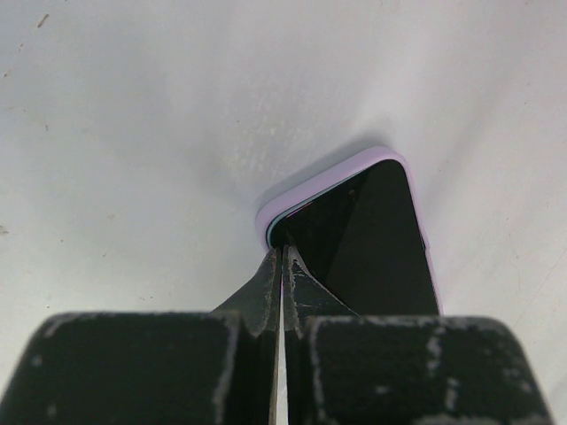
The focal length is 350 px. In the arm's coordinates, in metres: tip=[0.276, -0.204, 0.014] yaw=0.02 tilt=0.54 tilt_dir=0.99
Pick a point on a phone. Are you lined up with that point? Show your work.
Phone: at (351, 220)
Spot straight below the gripper: (276, 246)
Error right in the image: about 0.034 m
Error up in the image: about 0.010 m
Image right, in the arm's axes = (cos(yaw), sin(yaw)) = (cos(0.02), sin(0.02)) = (1.000, 0.020)
Image up, in the arm's axes = (-sin(yaw), cos(yaw)) = (-0.020, 1.000)
Move = error right * image right + error up * image up = 0.034 * (1.000, 0.020) + 0.010 * (-0.020, 1.000) = (0.034, 0.011) m
New position = tip + move = (0.276, -0.204) + (0.034, 0.011) = (0.310, -0.193) m
Length of the move = sqrt(0.034^2 + 0.011^2) = 0.036 m
Lined up (within 0.02 m)? 0.036 >= 0.02, so no
